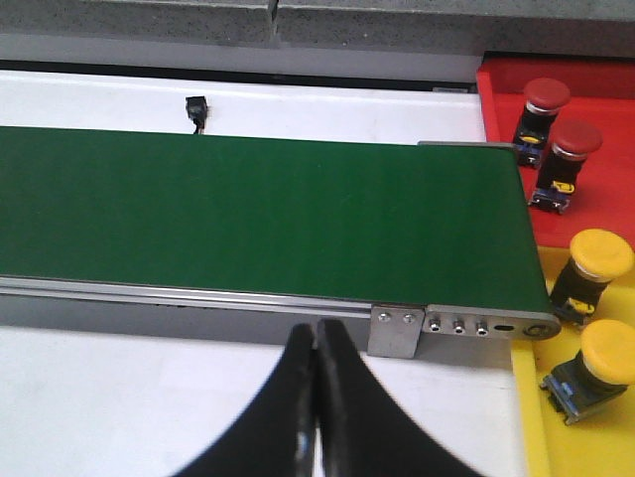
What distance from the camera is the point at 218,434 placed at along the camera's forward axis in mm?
325

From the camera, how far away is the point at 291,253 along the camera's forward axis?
33.0 cm

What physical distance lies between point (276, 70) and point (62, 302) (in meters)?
0.346

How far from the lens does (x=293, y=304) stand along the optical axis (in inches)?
12.30

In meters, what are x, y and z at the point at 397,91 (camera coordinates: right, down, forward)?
(0.093, -0.152, 0.551)

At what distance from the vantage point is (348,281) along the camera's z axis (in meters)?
0.315

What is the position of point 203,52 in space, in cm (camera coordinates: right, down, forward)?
(-12.5, -19.6, 55.3)

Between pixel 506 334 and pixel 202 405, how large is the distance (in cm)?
20.6

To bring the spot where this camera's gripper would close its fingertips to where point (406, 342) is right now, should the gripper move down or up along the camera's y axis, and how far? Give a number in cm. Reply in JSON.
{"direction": "down", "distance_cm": 4.6}

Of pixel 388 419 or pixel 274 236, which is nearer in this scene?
pixel 388 419

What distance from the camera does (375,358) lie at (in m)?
0.355

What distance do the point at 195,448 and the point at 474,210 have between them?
0.815 ft

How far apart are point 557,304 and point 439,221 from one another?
0.104m

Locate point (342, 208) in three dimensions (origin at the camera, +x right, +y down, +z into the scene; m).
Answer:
(0.020, -0.014, 0.354)

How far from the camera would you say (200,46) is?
547 mm

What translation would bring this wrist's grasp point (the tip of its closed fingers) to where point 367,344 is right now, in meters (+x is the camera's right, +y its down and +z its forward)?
(0.035, 0.051, 0.231)

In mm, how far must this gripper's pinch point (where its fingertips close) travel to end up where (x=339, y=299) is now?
193

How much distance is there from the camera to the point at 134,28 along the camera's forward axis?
1.732ft

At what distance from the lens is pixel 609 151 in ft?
1.565

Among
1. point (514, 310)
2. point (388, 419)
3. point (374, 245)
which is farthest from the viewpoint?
point (374, 245)

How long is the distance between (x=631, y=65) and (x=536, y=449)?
40.7cm

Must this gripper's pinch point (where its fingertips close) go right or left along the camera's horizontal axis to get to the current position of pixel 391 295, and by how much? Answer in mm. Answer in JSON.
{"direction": "right", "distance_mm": 45}

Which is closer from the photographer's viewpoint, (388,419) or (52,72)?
(388,419)

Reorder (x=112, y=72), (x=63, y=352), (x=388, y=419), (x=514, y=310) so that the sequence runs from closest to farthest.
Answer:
(x=388, y=419)
(x=514, y=310)
(x=63, y=352)
(x=112, y=72)

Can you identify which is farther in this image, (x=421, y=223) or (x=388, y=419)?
(x=421, y=223)

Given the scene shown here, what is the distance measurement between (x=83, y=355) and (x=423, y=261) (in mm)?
256

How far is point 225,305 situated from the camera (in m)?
0.319
